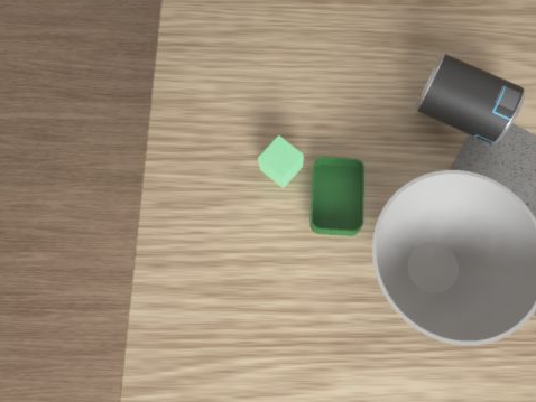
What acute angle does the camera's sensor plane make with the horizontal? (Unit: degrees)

18

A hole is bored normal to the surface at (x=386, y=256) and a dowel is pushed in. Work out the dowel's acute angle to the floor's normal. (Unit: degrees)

59

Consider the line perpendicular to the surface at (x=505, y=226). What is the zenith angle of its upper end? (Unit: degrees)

62

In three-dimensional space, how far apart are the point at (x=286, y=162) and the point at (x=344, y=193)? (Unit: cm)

8.4

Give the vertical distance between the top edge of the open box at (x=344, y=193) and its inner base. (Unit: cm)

2.1

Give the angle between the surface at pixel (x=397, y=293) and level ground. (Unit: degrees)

61

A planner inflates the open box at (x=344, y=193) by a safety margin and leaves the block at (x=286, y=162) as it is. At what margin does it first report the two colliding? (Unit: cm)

1.4

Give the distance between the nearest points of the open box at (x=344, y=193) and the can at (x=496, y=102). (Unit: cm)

9.8

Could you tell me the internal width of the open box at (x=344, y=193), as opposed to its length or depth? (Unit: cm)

5.8

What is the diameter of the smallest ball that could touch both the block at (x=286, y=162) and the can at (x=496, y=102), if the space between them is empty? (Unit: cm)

15.6

